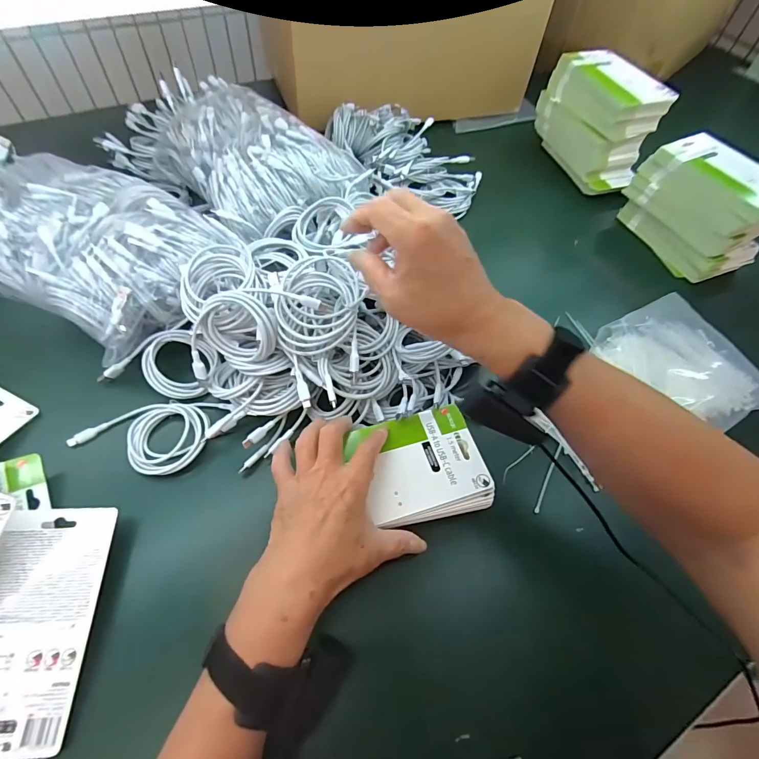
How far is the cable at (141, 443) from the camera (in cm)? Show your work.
Opposite edges: (66, 440), (208, 440)
True span ≈ 15.7 cm
Apparent span = 208 − 66 = 142 px
Focal length ≈ 410 px
Distance from the camera = focal length × true span / apparent span = 410 × 15.7 / 142 = 45.3 cm
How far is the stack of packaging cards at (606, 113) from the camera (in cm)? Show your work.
Opposite edges: (642, 70), (576, 186)
True span ≈ 22.6 cm
Apparent span = √((642 − 576)² + (186 − 70)²) = 133 px
Distance from the camera = focal length × true span / apparent span = 410 × 22.6 / 133 = 69.7 cm
